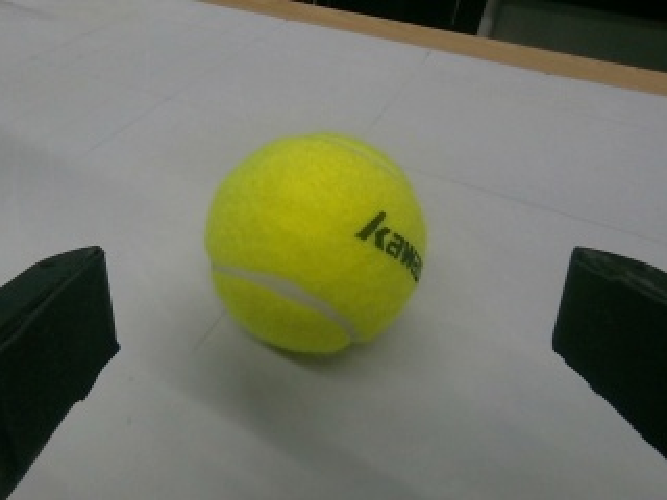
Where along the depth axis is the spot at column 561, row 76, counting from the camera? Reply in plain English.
Seen from the camera, the spot at column 561, row 76 lies at a depth of 12.8 inches.
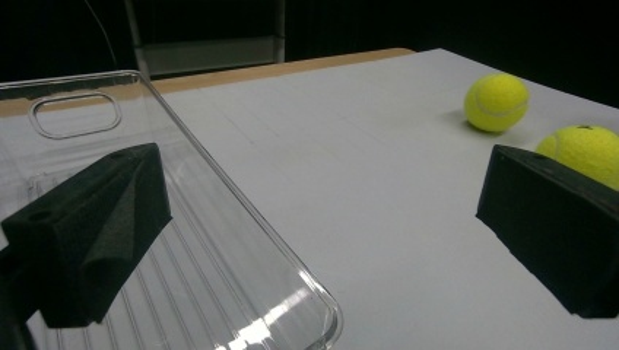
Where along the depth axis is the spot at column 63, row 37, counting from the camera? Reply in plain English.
Seen from the camera, the spot at column 63, row 37 lies at a depth of 49.1 inches.
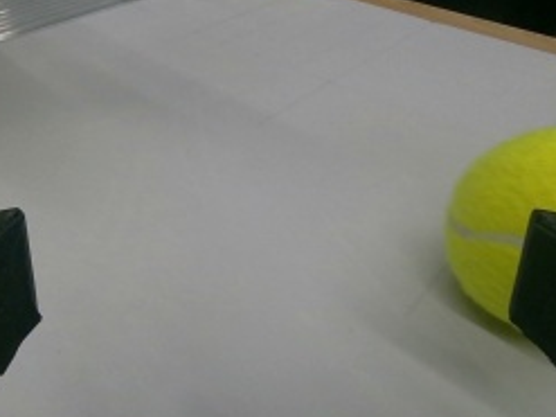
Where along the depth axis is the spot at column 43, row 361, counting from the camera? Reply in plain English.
Seen from the camera, the spot at column 43, row 361 lies at a depth of 5.8 inches.
